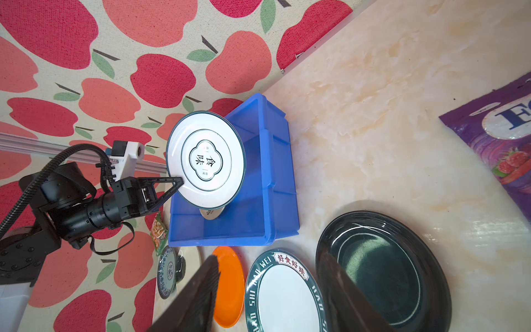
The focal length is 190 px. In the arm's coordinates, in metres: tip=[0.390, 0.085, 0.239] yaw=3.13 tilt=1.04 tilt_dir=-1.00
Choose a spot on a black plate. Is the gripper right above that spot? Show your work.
Black plate: pixel (391, 266)
Where the gripper would land: (379, 242)
Gap right in the picture ≈ 0.008 m
Gap up in the picture ≈ -0.027 m
Picture right, in the arm's axes = (cos(yaw), sin(yaw)) = (cos(3.13), sin(3.13)) = (-1.000, 0.012)
Picture up, in the arm's axes = (-sin(yaw), cos(yaw)) = (-0.012, -1.000)
Move = gap right · picture right + gap up · picture up = 0.008 · (-1.000, 0.012) + (-0.027) · (-0.012, -1.000) = (-0.008, 0.027) m
Goal = tip + move = (0.390, 0.085) + (-0.008, 0.027) = (0.382, 0.112) m
Length of the move = √((-0.008)² + 0.027²) = 0.028 m
Lined up (within 0.02 m)? 0.028 ≥ 0.02, so no
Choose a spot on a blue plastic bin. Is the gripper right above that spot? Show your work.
Blue plastic bin: pixel (273, 213)
Where the gripper would land: (379, 242)
Gap right in the picture ≈ -0.113 m
Gap up in the picture ≈ 0.036 m
Picture right, in the arm's axes = (cos(yaw), sin(yaw)) = (cos(3.13), sin(3.13)) = (-1.000, 0.012)
Picture up, in the arm's axes = (-sin(yaw), cos(yaw)) = (-0.012, -1.000)
Move = gap right · picture right + gap up · picture up = -0.113 · (-1.000, 0.012) + 0.036 · (-0.012, -1.000) = (0.113, -0.037) m
Goal = tip + move = (0.390, 0.085) + (0.113, -0.037) = (0.503, 0.048) m
Length of the move = √(0.113² + (-0.037)²) = 0.119 m
Lined up (within 0.02 m)? 0.119 ≥ 0.02, so no
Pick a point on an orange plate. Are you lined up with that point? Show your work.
Orange plate: pixel (231, 287)
Where the gripper would land: (379, 242)
Gap right in the picture ≈ -0.319 m
Gap up in the picture ≈ -0.100 m
Picture right, in the arm's axes = (cos(yaw), sin(yaw)) = (cos(3.13), sin(3.13)) = (-1.000, 0.012)
Picture up, in the arm's axes = (-sin(yaw), cos(yaw)) = (-0.012, -1.000)
Move = gap right · picture right + gap up · picture up = -0.319 · (-1.000, 0.012) + (-0.100) · (-0.012, -1.000) = (0.320, 0.096) m
Goal = tip + move = (0.390, 0.085) + (0.320, 0.096) = (0.710, 0.181) m
Length of the move = √(0.320² + 0.096²) = 0.334 m
Lined up (within 0.02 m)? 0.334 ≥ 0.02, so no
